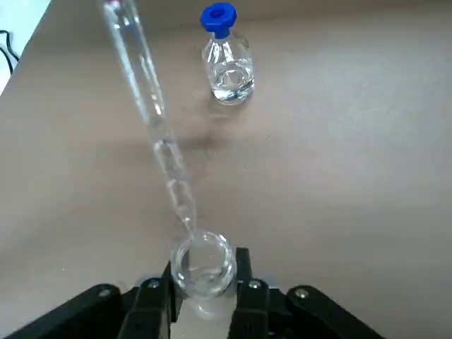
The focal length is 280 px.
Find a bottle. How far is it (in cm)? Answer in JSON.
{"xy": [227, 56], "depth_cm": 30.0}
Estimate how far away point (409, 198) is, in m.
0.261
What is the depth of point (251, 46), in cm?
39.2
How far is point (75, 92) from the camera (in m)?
0.421
